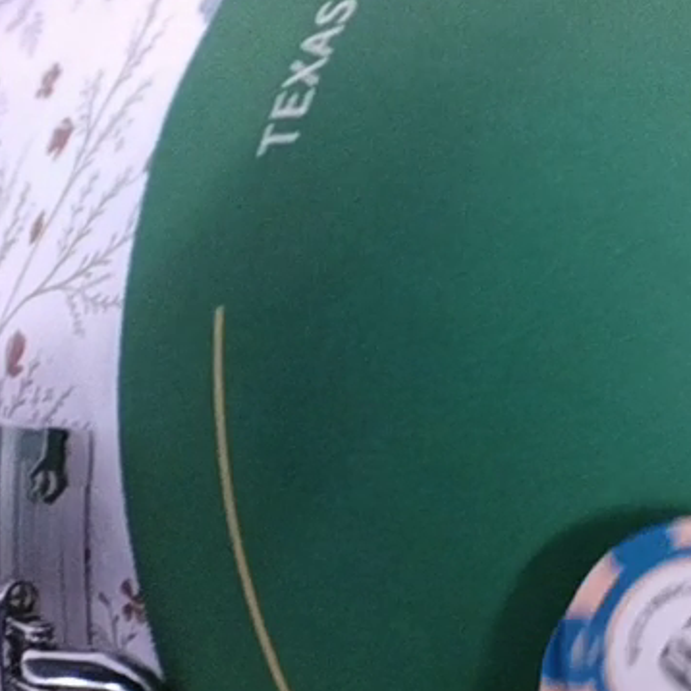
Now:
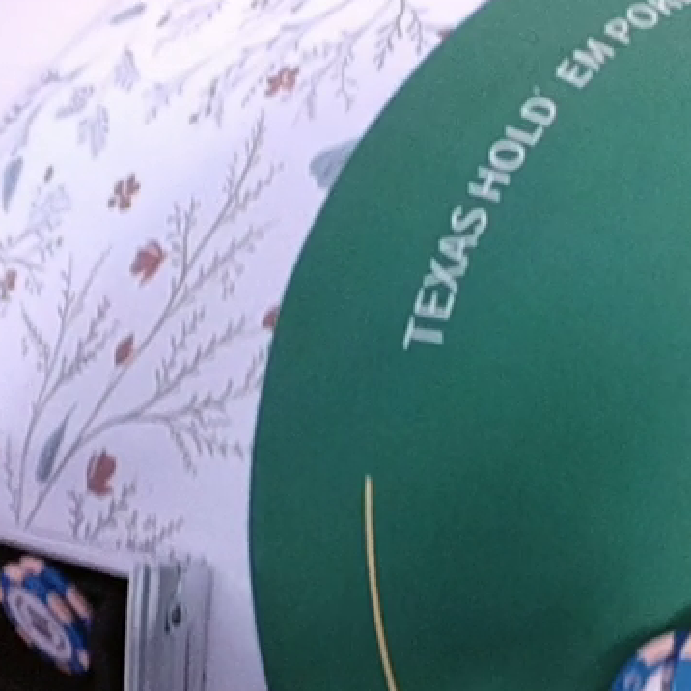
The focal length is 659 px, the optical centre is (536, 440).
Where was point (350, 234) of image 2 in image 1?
[223, 58]
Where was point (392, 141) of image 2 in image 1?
out of view
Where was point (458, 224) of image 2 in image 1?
[323, 18]
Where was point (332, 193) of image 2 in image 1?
[213, 24]
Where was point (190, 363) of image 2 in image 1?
[84, 225]
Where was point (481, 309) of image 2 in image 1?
[340, 97]
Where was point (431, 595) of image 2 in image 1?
[275, 436]
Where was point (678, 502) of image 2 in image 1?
[565, 291]
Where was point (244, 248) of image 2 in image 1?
[135, 101]
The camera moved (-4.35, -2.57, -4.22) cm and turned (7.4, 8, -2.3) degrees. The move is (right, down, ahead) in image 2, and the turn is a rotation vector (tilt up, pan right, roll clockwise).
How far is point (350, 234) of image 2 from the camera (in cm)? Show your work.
Match in image 1: (223, 58)
Lens distortion: too large to triangulate
Estimated depth ≈ 18.1 cm
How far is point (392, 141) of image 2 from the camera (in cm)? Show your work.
Match in image 1: out of view, so can't triangulate
Estimated depth ≈ 18.6 cm
